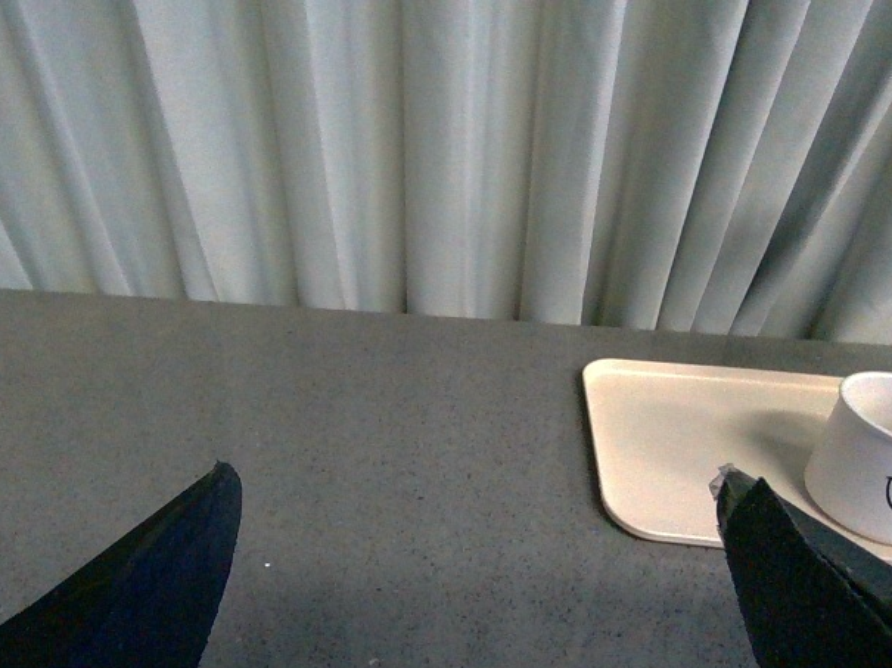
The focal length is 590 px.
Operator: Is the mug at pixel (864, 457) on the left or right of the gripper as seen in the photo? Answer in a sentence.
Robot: The mug at pixel (864, 457) is positioned to the gripper's right.
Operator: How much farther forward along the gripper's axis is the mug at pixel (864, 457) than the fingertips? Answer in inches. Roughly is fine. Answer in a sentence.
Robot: The forward offset of the mug at pixel (864, 457) from the gripper's fingertips along the gripper's pointing direction is 8 in.
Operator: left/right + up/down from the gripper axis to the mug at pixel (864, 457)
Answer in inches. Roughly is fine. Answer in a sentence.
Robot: Aligning the claw with the mug at pixel (864, 457) in the tool frame takes 11 in to the right and 7 in down.
